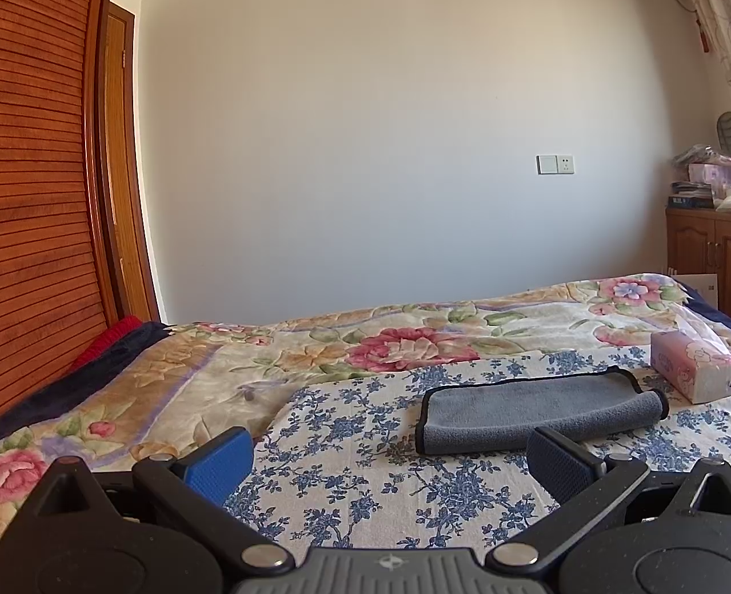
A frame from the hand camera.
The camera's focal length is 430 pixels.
### Depth comparison between the dark box @ <688, 202> and the point at <395, 371>: which is farther? Answer in a sentence.
That would be the dark box @ <688, 202>.

### If you measured straight from the dark box @ <688, 202> to the point at <377, 127> with a ruler, what would you get, in feet? A rough figure will do. Tell me briefly.
About 5 feet.

### Work out how far the point at <323, 301> is from the camera's viewpoint. Give it in feet. A rough figure will do. Answer in a sentence.
It's 6 feet away.

### Find the distance between the point at <377, 127> and the camera. Give it in feet. A rough figure will do. Tell me briefly.
Roughly 6 feet from the viewpoint.

### Is the point at <570, 126> less than 8 feet out from the lens? Answer yes or no.
yes

### What distance separates the point at <187, 126> from the camera, in feet? A rough figure will do. Answer in a sentence.
It's roughly 6 feet from the lens.

